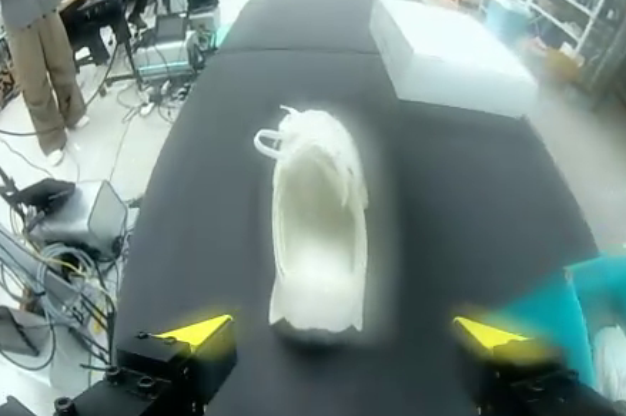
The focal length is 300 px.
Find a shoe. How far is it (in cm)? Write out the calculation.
Position in the image: (317, 217)
Edges: (271, 227), (365, 219)
Span in the image = √((365 - 271)² + (227 - 219)²) = 94 px
Real span ≈ 8.0 cm
Depth = focal length · real span / span in the image = 300 · 8.0 / 94 = 25.5 cm
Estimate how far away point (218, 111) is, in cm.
44.4
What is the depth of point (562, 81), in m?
2.405
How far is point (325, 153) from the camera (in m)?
0.239
